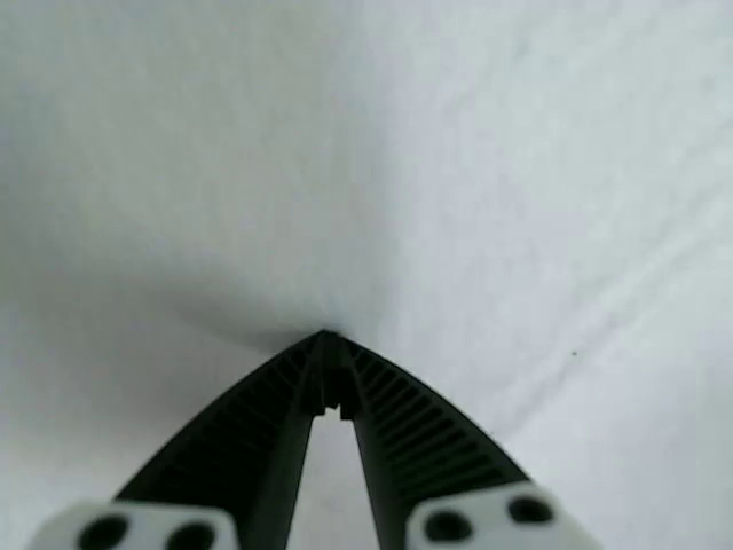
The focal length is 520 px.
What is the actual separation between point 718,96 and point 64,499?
0.22m

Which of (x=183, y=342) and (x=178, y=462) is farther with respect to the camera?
(x=183, y=342)

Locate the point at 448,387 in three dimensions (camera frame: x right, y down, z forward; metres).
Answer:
(0.028, 0.036, 0.156)

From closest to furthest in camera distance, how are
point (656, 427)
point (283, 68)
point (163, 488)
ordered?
1. point (163, 488)
2. point (283, 68)
3. point (656, 427)

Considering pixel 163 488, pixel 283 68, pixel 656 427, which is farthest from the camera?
pixel 656 427

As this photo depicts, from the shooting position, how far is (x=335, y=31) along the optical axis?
0.369 ft

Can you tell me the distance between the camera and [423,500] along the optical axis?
8.2 cm

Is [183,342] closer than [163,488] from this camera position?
No

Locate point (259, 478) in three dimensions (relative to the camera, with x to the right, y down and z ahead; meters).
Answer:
(-0.016, 0.034, 0.086)

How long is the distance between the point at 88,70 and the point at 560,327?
0.14 metres

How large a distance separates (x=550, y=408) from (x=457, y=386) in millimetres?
32

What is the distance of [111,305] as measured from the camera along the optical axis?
0.14m

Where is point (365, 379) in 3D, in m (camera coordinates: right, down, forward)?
(0.002, 0.024, 0.114)

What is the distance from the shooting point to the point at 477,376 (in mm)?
156

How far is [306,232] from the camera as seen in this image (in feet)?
0.43

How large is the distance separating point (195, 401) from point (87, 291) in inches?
1.72

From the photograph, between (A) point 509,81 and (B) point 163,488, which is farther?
(A) point 509,81

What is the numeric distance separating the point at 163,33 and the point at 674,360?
16.5cm

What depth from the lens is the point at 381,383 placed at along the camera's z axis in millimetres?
110

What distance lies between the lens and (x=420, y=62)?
0.12m

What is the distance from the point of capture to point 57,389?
0.487ft

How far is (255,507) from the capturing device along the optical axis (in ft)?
0.27

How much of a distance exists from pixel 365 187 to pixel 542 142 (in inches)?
1.73
